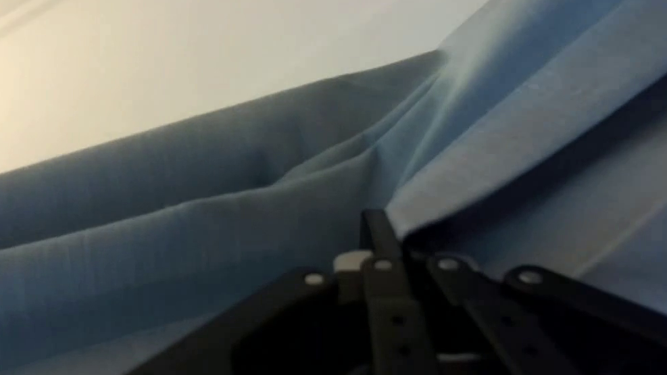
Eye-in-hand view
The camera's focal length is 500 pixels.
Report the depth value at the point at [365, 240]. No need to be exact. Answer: approx. 165 mm
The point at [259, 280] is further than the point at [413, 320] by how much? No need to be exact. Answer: approx. 97 mm
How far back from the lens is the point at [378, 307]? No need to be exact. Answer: approx. 102 mm
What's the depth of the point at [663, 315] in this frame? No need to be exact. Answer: approx. 110 mm
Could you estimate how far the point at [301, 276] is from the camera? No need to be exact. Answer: approx. 119 mm
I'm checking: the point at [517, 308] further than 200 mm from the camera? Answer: no
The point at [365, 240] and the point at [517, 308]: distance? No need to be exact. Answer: approx. 67 mm
